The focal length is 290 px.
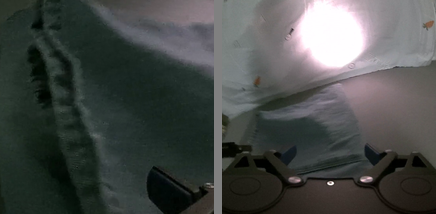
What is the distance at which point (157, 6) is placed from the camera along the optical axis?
42.0 centimetres

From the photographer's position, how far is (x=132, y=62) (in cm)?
22.4

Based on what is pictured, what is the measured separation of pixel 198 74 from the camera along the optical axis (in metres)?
0.231

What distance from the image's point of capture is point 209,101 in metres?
0.232

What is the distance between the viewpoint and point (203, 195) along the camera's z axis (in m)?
0.101

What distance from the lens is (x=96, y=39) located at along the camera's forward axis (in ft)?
0.731

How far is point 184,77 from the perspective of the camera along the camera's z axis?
0.229 m

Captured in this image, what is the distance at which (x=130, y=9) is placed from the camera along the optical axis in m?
0.395
